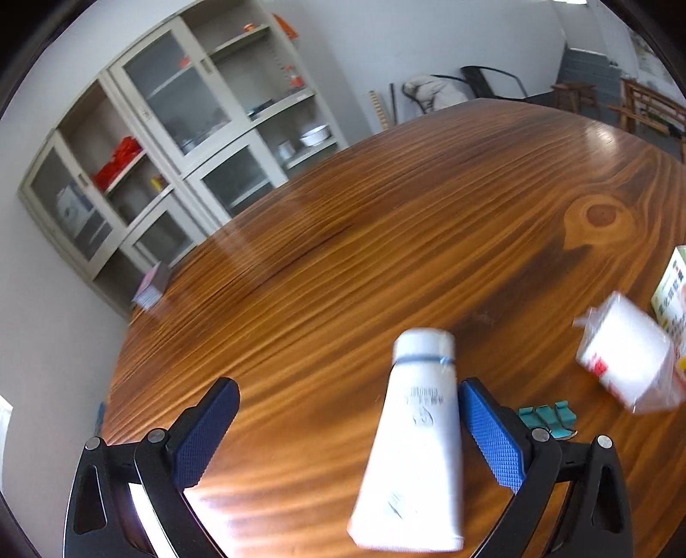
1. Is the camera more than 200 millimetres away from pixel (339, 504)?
no
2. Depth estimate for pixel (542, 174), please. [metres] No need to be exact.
0.17 metres
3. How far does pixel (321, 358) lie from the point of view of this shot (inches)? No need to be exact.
6 inches
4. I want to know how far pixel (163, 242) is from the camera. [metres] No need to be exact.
1.17 metres
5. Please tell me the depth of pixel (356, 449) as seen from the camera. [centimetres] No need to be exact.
11 centimetres
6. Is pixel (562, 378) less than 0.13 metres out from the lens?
yes
